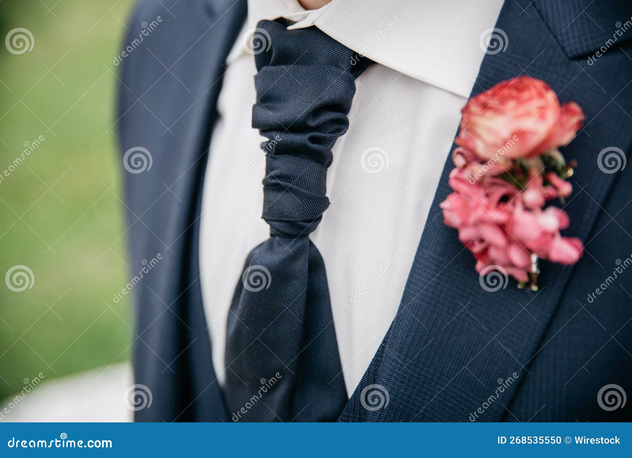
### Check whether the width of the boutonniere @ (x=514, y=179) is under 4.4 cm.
no

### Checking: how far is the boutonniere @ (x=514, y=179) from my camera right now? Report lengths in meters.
0.341 m

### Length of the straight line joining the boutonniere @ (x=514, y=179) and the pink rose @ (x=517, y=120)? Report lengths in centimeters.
3.3 cm

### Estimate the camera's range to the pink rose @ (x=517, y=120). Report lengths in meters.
0.325 m

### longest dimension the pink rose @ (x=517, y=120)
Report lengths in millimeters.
64 mm

